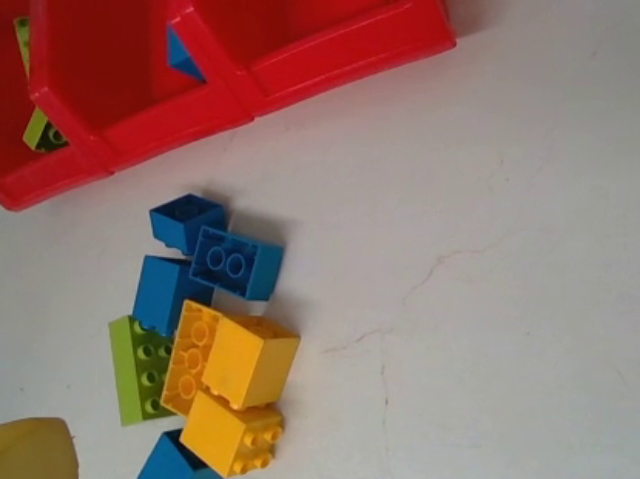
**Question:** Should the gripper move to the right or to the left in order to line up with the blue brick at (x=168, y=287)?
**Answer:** Left

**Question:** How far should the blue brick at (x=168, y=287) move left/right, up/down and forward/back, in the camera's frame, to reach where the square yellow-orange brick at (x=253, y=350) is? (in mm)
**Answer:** Right: 56 mm, then down: 29 mm, then back: 38 mm

